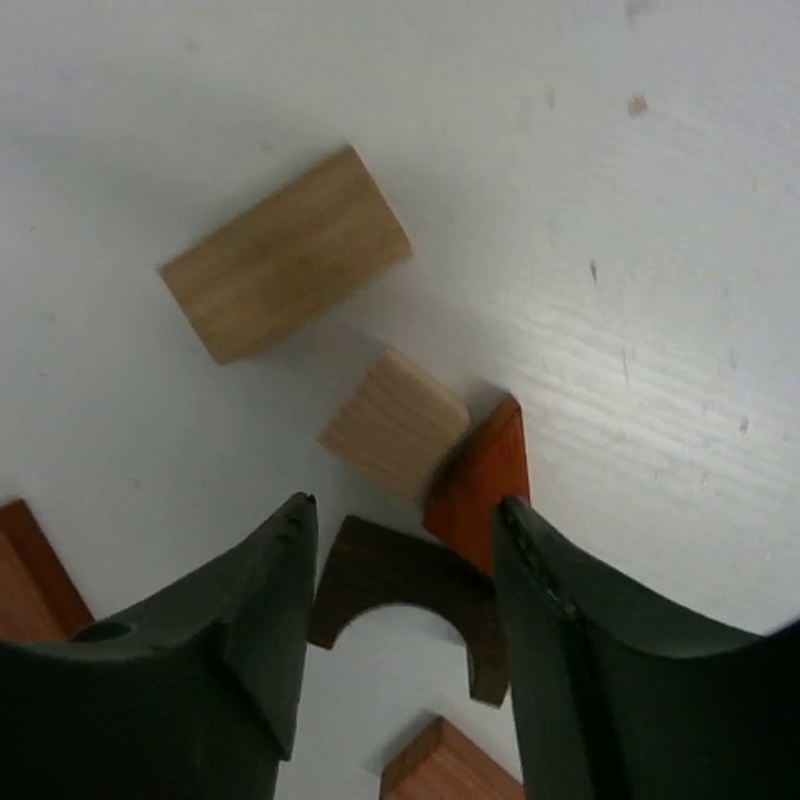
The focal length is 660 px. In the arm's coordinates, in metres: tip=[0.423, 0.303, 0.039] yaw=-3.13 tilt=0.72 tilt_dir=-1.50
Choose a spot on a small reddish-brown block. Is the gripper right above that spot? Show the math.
Small reddish-brown block: pixel (490, 470)
Going straight down, the gripper lands at: (408, 483)
Offset right in the image: about 0.021 m
Offset up in the image: about 0.004 m
Image right, in the arm's axes = (cos(yaw), sin(yaw)) = (cos(-3.13), sin(-3.13)) = (-1.000, -0.012)
Image up, in the arm's axes = (-sin(yaw), cos(yaw)) = (0.012, -1.000)
Move = offset right * image right + offset up * image up = 0.021 * (-1.000, -0.012) + 0.004 * (0.012, -1.000) = (-0.021, -0.004) m
Goal = tip + move = (0.423, 0.303) + (-0.021, -0.004) = (0.402, 0.299) m
Distance to move = sqrt((-0.021)^2 + (-0.004)^2) = 0.021 m
Lined up (within 0.02 m)? 0.021 >= 0.02, so no
